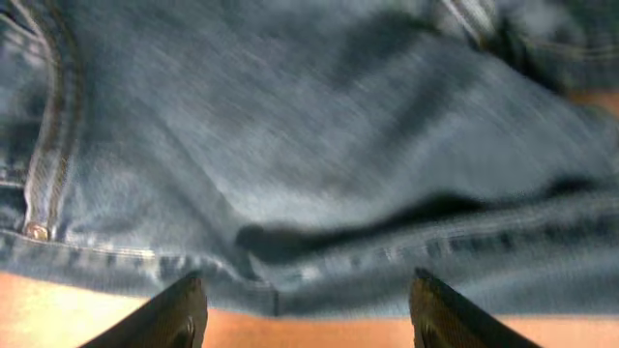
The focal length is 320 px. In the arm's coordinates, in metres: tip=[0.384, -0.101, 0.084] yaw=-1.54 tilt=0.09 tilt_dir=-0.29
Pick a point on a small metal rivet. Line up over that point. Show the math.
Small metal rivet: at (35, 230)
Spot straight below the gripper: (305, 198)
Error right in the image ≈ -0.124 m
Error up in the image ≈ -0.012 m
Image right, in the arm's axes = (cos(yaw), sin(yaw)) = (cos(-1.54), sin(-1.54)) = (0.031, -1.000)
Image up, in the arm's axes = (-sin(yaw), cos(yaw)) = (1.000, 0.031)
Move = error right × image right + error up × image up = -0.124 × (0.031, -1.000) + (-0.012) × (1.000, 0.031) = (-0.016, 0.124) m
Target = tip + move = (0.384, -0.101) + (-0.016, 0.124) = (0.368, 0.023) m
Length of the move = √((-0.016)² + 0.124²) = 0.125 m
Lined up to begin with (within 0.02 m)? 0.125 ≥ 0.02, so no
